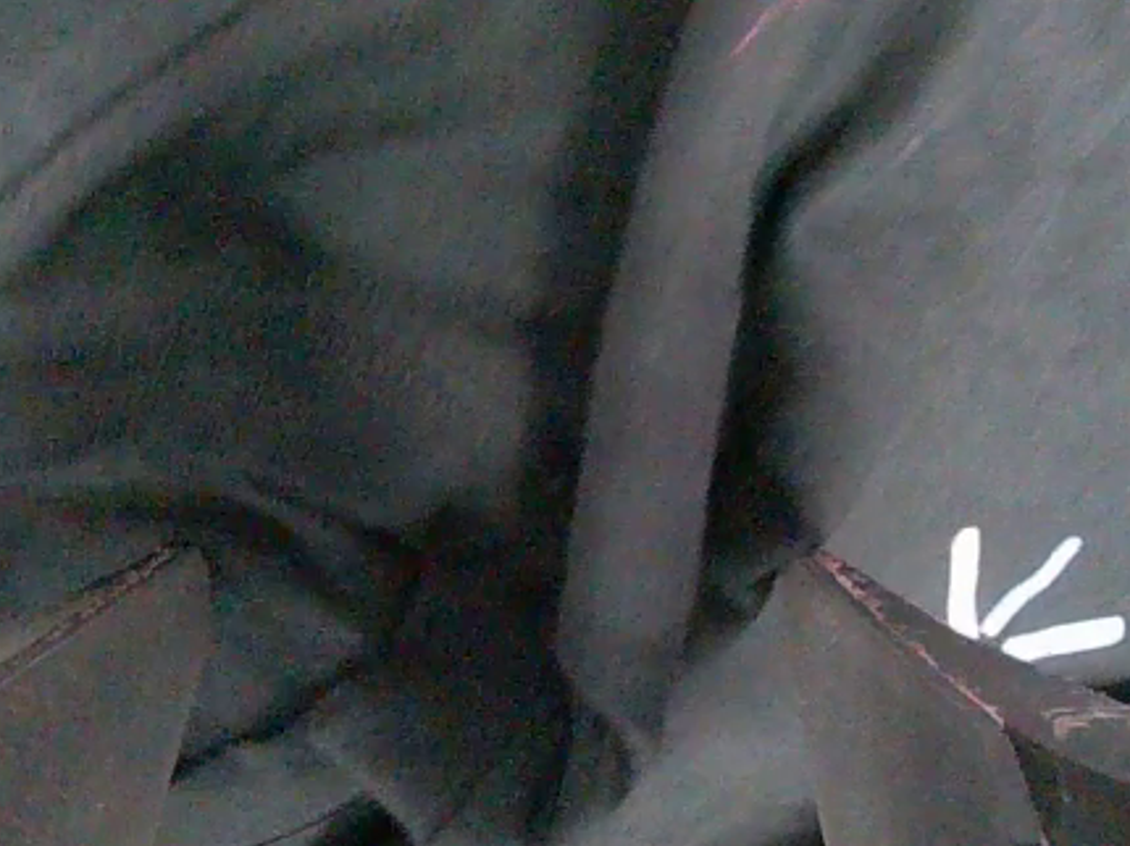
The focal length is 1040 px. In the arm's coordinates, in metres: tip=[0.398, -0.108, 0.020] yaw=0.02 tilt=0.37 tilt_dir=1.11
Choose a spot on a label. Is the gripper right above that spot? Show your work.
Label: pixel (1065, 639)
Spot straight below the gripper: (487, 558)
Error right in the image: about 0.099 m
Error up in the image: about -0.028 m
Image right, in the arm's axes = (cos(yaw), sin(yaw)) = (cos(0.02), sin(0.02)) = (1.000, 0.020)
Image up, in the arm's axes = (-sin(yaw), cos(yaw)) = (-0.020, 1.000)
Move = error right * image right + error up * image up = 0.099 * (1.000, 0.020) + (-0.028) * (-0.020, 1.000) = (0.100, -0.026) m
Target = tip + move = (0.398, -0.108) + (0.100, -0.026) = (0.498, -0.134) m
Length of the move = sqrt(0.100^2 + (-0.026)^2) = 0.103 m
Lined up (within 0.02 m)? 0.103 >= 0.02, so no
